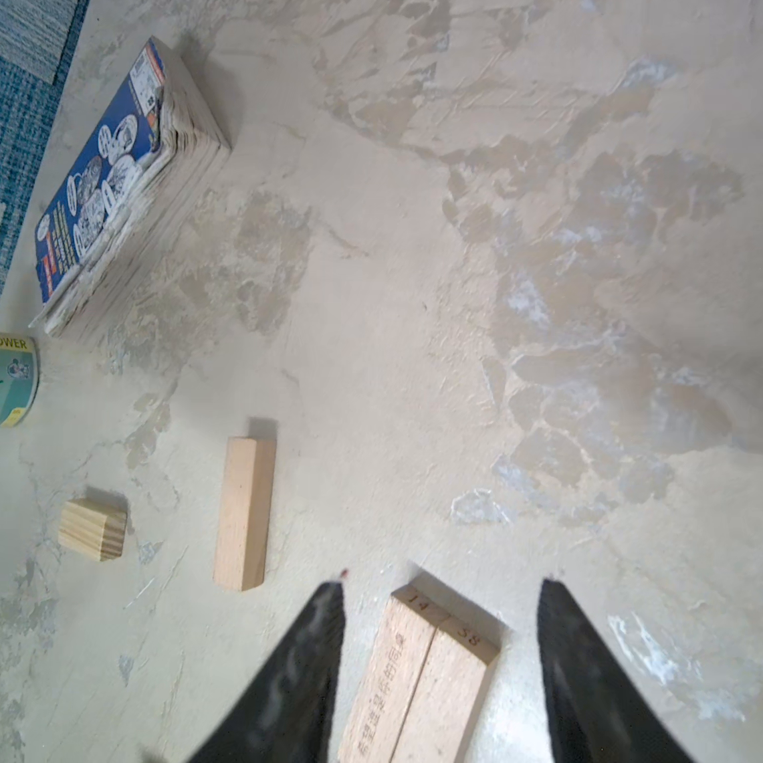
Would shifting the pale wood block at pixel column 249, row 455 to the right, in the camera's view, reduce its clearance from the small end-grain block at pixel column 93, row 524? -> no
Reading the picture like a line of English text, which of the pale wood block at pixel column 249, row 455 or the small end-grain block at pixel column 93, row 524 would you reach first? -> the small end-grain block
